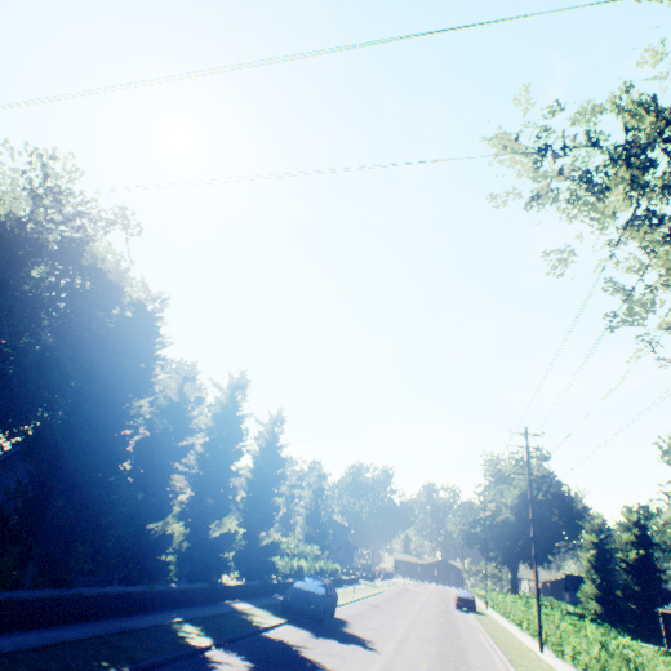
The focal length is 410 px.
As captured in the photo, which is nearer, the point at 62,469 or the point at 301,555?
the point at 62,469

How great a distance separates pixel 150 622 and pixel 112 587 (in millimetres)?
1564

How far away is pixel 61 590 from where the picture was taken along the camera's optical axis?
1091 centimetres

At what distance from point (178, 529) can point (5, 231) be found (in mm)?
12407

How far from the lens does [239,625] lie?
14.7 meters

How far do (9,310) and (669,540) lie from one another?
84818 millimetres

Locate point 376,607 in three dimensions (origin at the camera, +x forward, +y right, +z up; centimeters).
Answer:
(2980, 278, -1919)

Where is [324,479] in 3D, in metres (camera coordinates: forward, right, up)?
(70.62, -2.07, -24.34)

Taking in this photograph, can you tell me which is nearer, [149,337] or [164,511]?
[149,337]

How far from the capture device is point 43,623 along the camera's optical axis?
10.4 m

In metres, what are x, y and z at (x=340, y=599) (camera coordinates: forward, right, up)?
(29.23, 0.22, -18.34)

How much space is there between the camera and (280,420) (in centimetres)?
2854

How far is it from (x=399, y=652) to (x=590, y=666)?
798 centimetres

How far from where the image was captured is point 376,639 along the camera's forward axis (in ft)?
57.8

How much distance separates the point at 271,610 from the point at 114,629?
949 centimetres

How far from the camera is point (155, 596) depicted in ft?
47.7

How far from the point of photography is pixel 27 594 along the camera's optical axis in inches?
391

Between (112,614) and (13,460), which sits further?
(13,460)

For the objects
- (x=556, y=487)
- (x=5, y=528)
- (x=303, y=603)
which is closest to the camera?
(x=5, y=528)

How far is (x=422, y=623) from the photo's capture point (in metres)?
25.5

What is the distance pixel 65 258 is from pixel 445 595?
68.9 meters

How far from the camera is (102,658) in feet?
29.0

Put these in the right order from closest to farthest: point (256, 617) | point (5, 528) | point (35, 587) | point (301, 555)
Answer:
point (5, 528) → point (35, 587) → point (256, 617) → point (301, 555)
